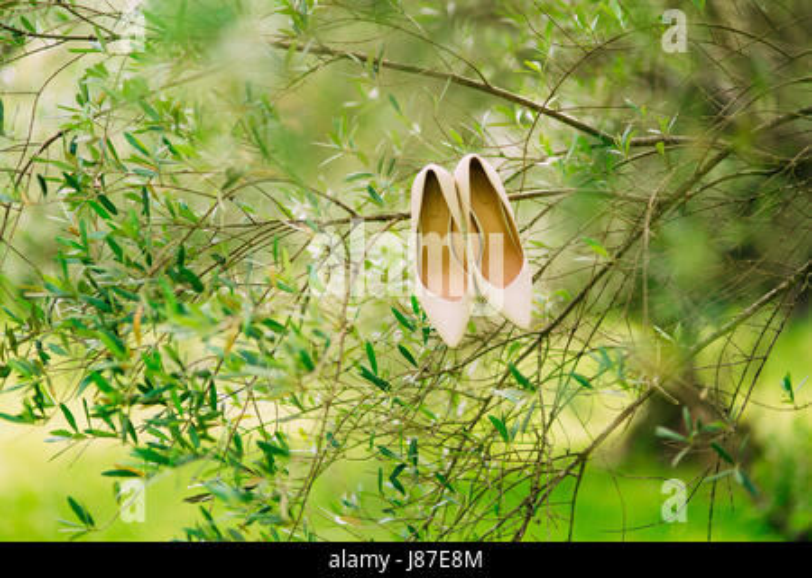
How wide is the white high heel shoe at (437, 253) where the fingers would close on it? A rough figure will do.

roughly 7 cm

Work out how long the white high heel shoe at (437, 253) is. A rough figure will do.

roughly 24 cm

